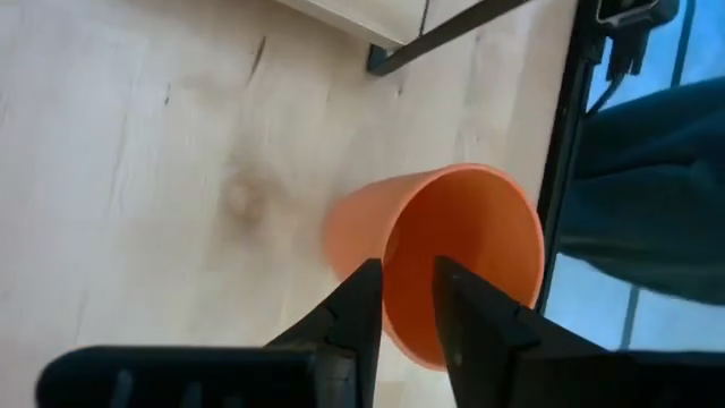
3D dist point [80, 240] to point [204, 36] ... 11.6 cm.
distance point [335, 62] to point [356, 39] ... 2.1 cm.
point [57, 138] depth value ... 16.3 cm.
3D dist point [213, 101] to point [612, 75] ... 30.4 cm.
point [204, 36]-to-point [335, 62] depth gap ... 3.3 cm.
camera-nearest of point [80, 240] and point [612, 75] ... Point [80, 240].
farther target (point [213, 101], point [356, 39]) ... Point [356, 39].
